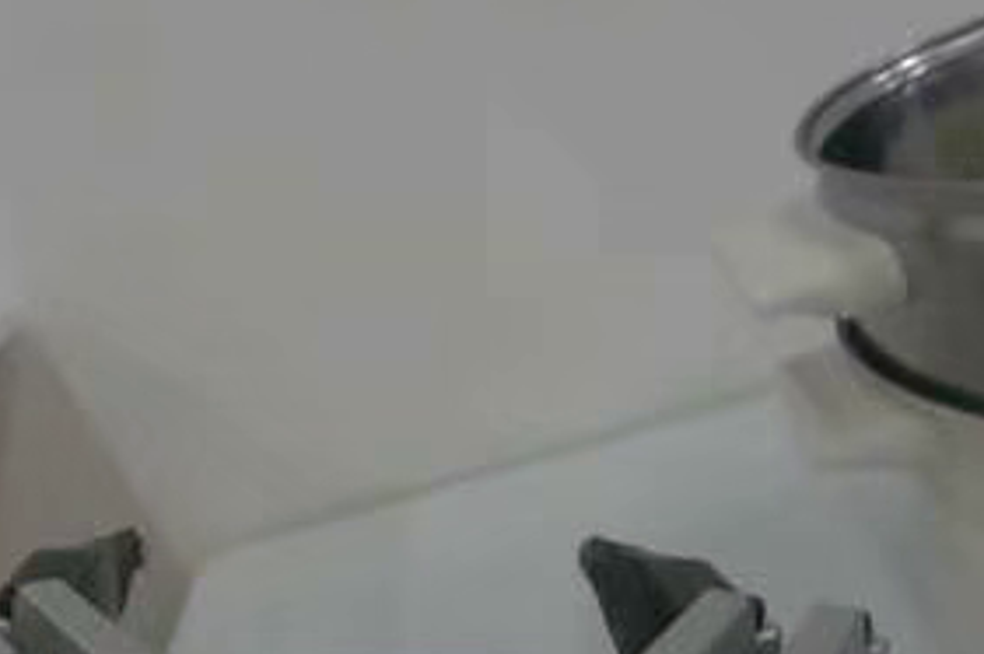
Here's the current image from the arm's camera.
**Give me the range from the camera to the handle seen at x=803, y=264.
A: 0.208m
B: 0.375m**
B

**To grasp the handle seen at x=803, y=264, what opening width is needed?
A: 0.060m
B: 0.108m**
A

